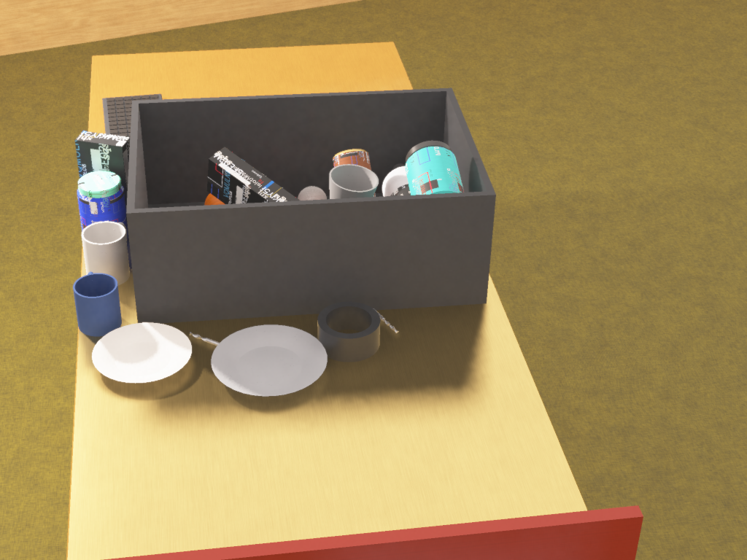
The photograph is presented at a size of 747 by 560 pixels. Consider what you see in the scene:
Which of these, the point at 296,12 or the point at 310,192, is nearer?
the point at 310,192

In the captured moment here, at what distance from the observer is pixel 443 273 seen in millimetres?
2178

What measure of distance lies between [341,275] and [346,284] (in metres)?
0.02

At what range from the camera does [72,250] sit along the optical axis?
3.93m

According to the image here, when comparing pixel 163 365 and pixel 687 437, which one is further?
pixel 687 437

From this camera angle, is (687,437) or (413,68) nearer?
(687,437)

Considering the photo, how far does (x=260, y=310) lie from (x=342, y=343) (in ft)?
0.61

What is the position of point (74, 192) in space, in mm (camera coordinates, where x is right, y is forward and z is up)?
(-989, 4219, 290)

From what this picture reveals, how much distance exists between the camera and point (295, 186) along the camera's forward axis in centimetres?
249.1

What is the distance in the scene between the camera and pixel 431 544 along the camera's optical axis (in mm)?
1585

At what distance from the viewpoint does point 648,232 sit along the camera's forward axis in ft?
13.41

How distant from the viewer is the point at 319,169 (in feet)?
8.12

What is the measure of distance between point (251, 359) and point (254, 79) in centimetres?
105.5

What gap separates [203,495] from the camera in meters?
1.82

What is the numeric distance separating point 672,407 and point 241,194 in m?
1.63

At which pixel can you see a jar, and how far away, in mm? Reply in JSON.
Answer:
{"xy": [101, 199], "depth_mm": 2274}

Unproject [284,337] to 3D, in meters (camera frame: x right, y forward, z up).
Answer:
(-0.147, 2.114, -0.096)

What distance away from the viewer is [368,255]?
2137 mm
